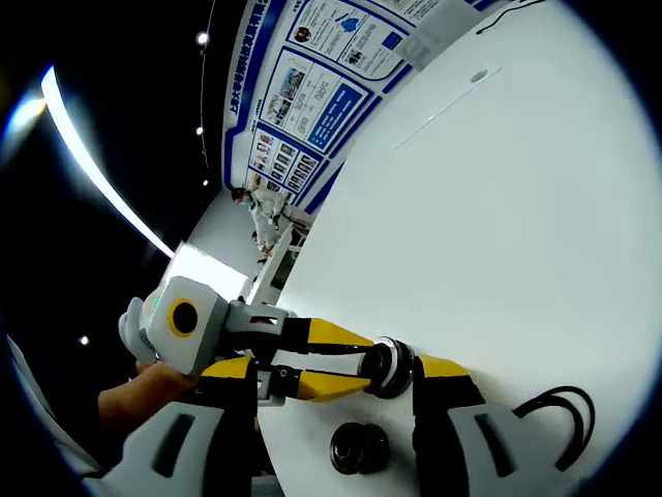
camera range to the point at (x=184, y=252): 3608 millimeters.
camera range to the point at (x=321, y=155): 2689 millimeters.
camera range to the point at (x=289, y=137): 2517 millimeters.
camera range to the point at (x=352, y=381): 119 millimeters.
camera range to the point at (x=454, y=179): 178 millimeters.
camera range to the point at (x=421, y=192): 226 millimeters.
